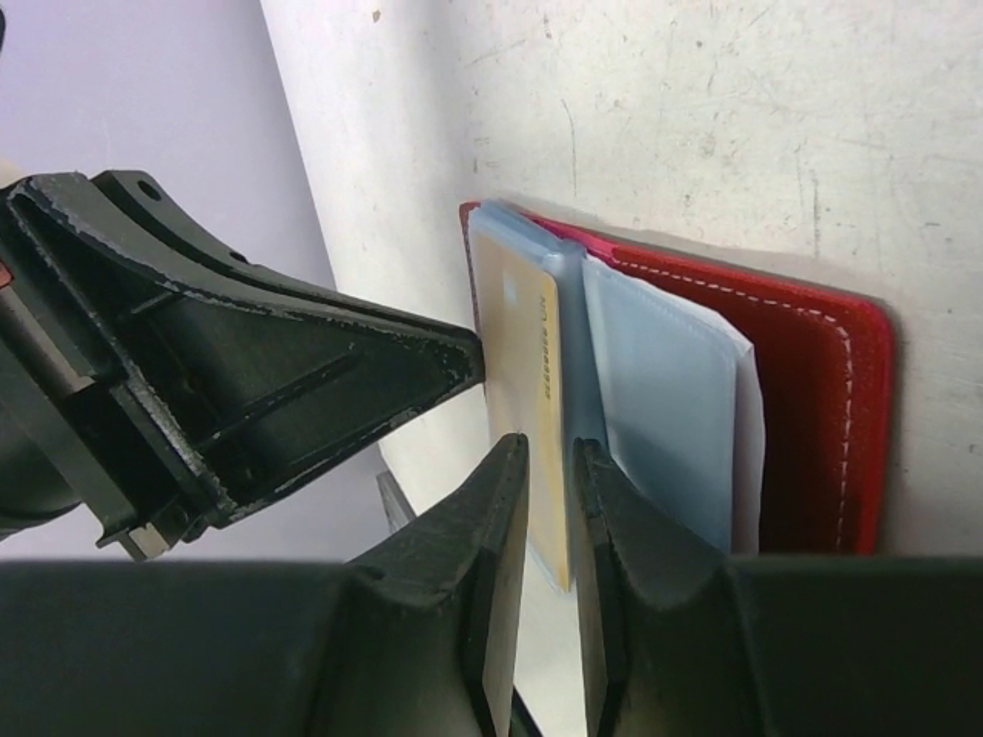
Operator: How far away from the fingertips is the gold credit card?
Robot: Approximately 4 cm
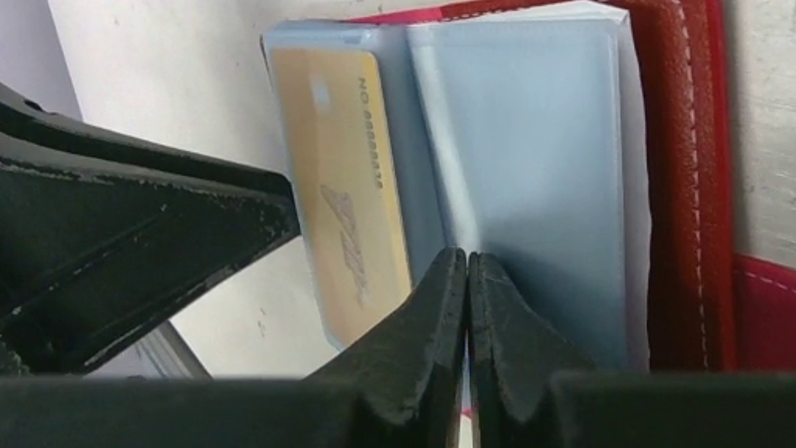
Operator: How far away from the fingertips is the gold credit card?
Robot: Approximately 6 cm
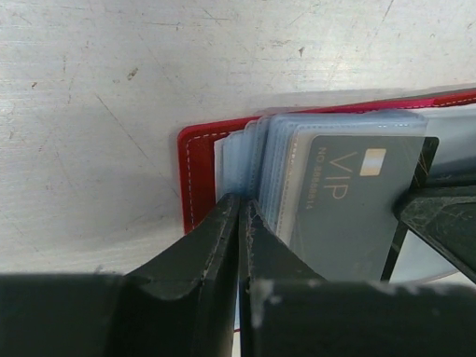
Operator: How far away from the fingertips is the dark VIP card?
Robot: Approximately 5 cm
